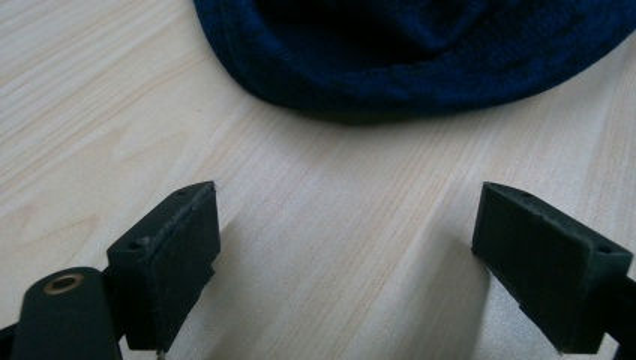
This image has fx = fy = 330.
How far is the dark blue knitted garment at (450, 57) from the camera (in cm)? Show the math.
Physical size ≈ 15.7 cm
Edge pixels: (219, 57), (600, 57)
Size in pixels = 600 - 219 = 381 px
Depth = focal length × physical size / size in pixels = 330 × 15.7 / 381 = 13.6 cm
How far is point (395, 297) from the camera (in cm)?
10.1
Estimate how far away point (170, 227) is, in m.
0.068
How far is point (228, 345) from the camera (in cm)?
9.5
